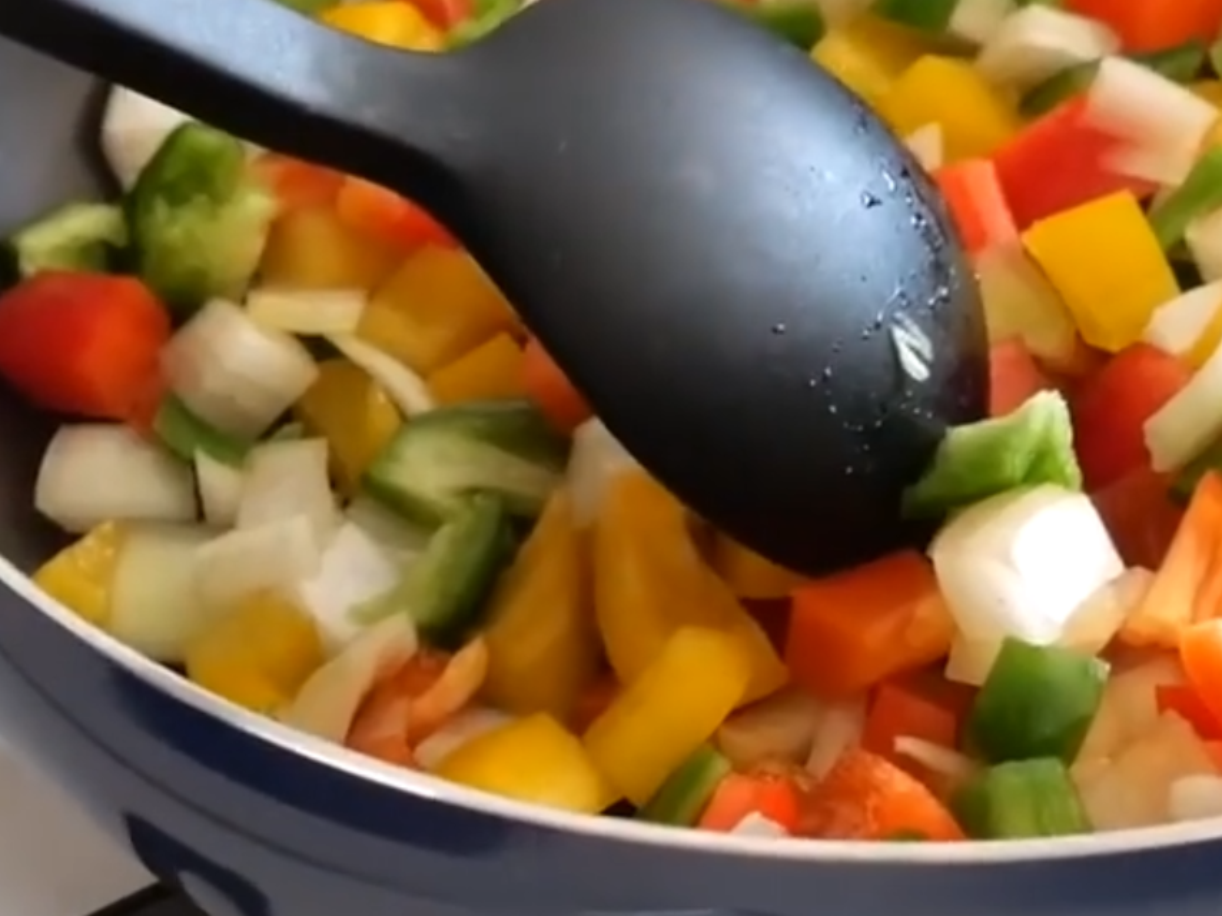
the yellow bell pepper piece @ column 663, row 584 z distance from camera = 17.1 inches
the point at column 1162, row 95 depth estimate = 19.0 inches
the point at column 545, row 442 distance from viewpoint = 18.0 inches
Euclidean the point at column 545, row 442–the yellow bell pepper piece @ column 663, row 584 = 1.3 inches
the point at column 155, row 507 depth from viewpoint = 18.1 inches
